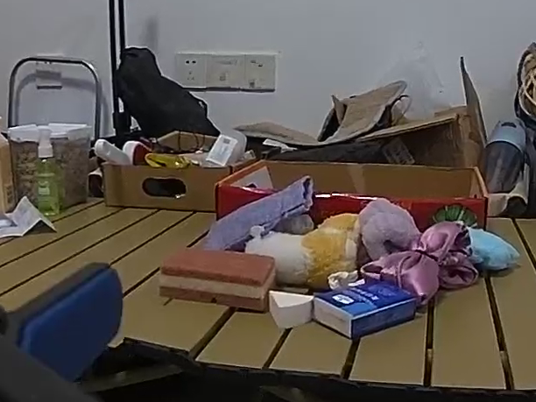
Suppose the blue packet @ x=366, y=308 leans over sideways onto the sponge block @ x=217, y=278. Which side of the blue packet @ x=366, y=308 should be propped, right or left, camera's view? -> left
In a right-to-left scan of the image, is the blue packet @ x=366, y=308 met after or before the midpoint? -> before
